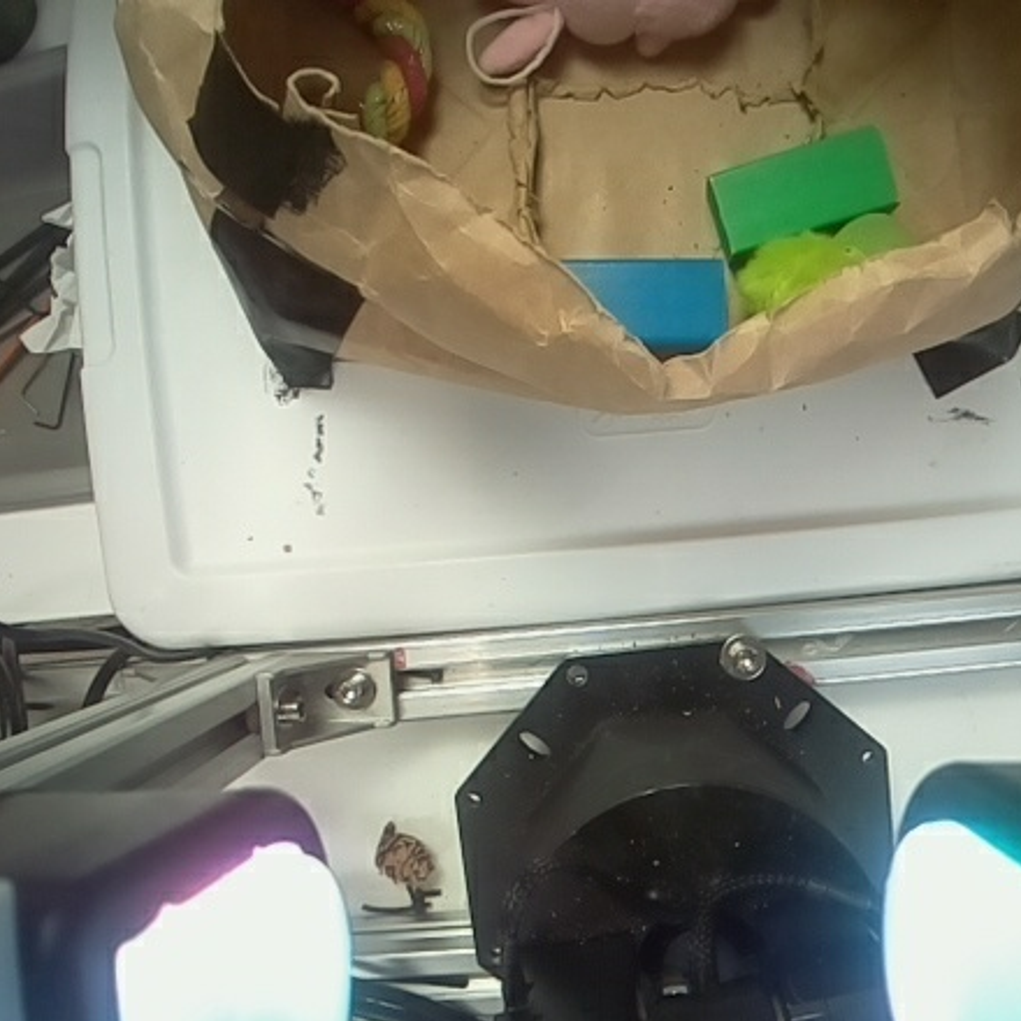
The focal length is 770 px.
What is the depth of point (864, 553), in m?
0.284
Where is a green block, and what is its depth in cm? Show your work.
Location: (815, 186)
Endpoints: (717, 220), (889, 166)
Size in the image = √((889 − 717)² + (220 − 166)²) = 180 px
Physical size ≈ 6.4 cm
Depth = focal length × physical size / size in the image = 770 × 6.4 / 180 = 27.4 cm
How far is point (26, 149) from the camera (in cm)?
34.7
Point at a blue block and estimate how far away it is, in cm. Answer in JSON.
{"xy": [669, 302], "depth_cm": 26.9}
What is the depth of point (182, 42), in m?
0.144
